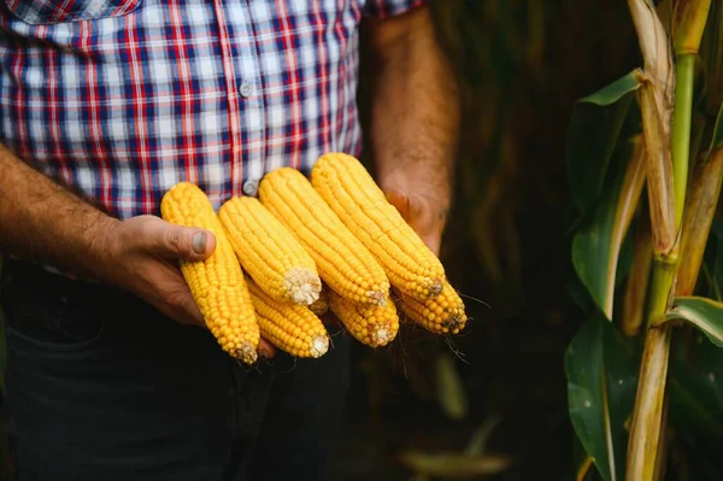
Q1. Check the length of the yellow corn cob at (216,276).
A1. 18.5 cm

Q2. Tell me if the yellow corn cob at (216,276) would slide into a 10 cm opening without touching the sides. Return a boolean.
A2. true

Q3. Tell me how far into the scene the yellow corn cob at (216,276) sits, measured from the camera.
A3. 115.1 cm

